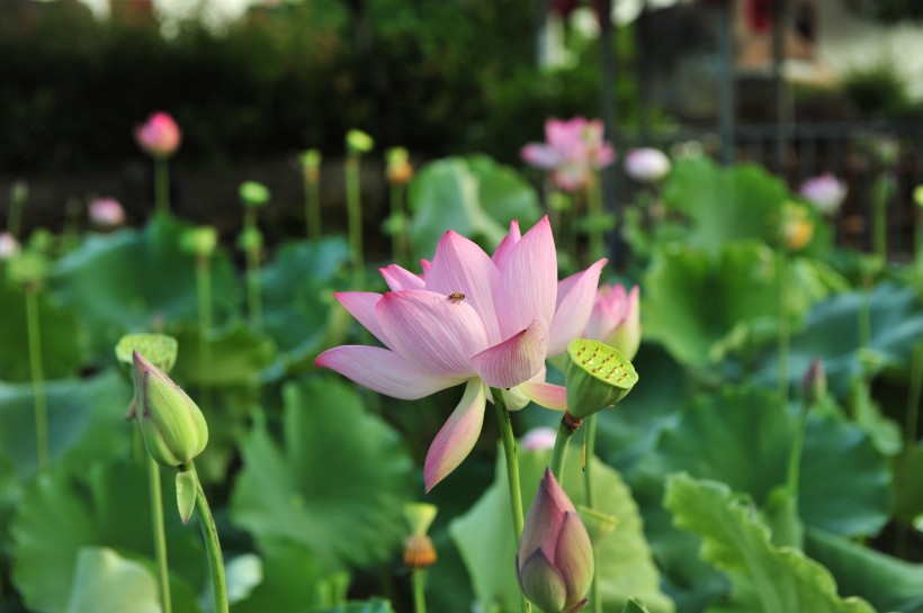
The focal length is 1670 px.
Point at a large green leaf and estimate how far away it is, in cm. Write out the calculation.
Location: (763, 458)
Endpoints: (673, 424), (889, 496)
Span in the image = sqrt((889 - 673)^2 + (496 - 424)^2) = 228 px
Physical span ≈ 38.8 cm
Distance from the camera = focal length * physical span / span in the image = 1670 * 38.8 / 228 = 284.2 cm
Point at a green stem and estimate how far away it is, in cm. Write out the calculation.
Location: (38, 380)
Endpoints: (29, 286), (45, 472)
Span in the image = sqrt((45 - 29)^2 + (472 - 286)^2) = 187 px
Physical span ≈ 37.2 cm
Distance from the camera = focal length * physical span / span in the image = 1670 * 37.2 / 187 = 332.2 cm
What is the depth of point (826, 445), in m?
2.87
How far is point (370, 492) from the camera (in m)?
3.29
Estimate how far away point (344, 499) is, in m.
3.31
